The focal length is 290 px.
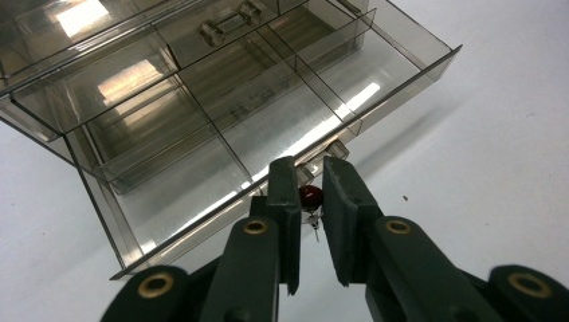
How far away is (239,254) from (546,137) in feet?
0.828

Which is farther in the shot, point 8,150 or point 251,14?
point 8,150

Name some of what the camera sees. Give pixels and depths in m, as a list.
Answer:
- open drawer (269, 126): 0.235 m
- small red bead (309, 196): 0.107 m

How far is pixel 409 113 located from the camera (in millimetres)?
231

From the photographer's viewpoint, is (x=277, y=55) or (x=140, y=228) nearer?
(x=140, y=228)

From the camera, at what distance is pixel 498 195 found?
7.61 inches

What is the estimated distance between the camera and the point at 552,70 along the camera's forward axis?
0.787ft

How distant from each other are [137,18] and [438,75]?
0.184 m

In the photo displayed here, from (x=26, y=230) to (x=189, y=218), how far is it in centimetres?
12.1

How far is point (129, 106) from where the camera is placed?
0.828 ft

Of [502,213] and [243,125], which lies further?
[243,125]

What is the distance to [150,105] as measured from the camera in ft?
0.831

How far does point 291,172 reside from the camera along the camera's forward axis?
3.82 inches

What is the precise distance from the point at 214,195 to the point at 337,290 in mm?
105

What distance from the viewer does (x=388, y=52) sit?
0.265 m

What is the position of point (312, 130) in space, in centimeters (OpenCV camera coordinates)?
(2.2, -2.4, 23.0)

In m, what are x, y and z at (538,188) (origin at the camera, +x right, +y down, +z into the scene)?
(0.170, 0.018, 0.193)

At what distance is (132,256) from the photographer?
145 mm
